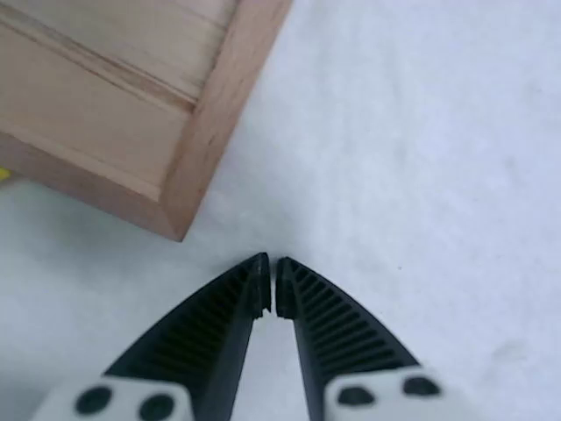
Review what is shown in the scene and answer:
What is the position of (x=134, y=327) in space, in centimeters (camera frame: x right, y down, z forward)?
(-5.4, 4.0, 13.6)

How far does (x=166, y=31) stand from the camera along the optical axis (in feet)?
0.30

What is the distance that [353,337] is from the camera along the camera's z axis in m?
0.09

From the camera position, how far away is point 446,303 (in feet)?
0.42

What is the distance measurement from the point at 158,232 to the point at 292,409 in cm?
8.6

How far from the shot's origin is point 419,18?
0.10m

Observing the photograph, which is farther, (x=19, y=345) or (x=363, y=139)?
(x=19, y=345)

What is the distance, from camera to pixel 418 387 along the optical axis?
76 millimetres

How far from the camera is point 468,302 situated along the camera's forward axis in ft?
0.42

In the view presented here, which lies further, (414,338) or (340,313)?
(414,338)

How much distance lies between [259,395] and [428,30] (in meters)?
0.13

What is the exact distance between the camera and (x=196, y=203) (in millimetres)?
111

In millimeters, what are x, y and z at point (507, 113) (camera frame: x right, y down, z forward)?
(56, -25, 103)

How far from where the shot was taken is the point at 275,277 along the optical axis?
0.12 meters

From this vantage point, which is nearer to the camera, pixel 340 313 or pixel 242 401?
pixel 340 313

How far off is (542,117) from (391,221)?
0.155 ft

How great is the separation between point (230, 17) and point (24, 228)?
0.290 ft

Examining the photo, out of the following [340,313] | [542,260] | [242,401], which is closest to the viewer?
[340,313]

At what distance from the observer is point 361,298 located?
0.13m

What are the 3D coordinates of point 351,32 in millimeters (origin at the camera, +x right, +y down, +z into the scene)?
(14, -43, 96)

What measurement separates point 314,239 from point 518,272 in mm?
64

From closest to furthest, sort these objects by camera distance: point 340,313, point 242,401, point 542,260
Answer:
point 340,313, point 542,260, point 242,401

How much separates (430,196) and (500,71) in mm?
36
